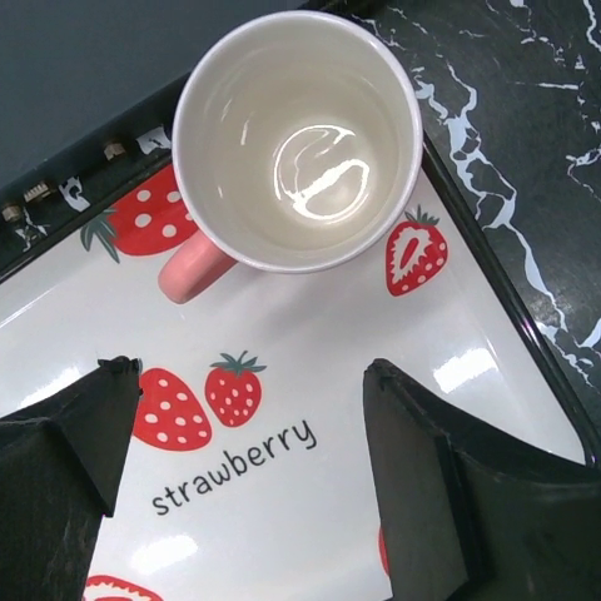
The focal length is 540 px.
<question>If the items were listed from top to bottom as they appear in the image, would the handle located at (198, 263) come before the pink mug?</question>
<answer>no</answer>
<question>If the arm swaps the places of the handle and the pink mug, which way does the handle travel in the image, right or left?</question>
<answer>right</answer>
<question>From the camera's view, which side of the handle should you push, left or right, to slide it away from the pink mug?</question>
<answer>right</answer>
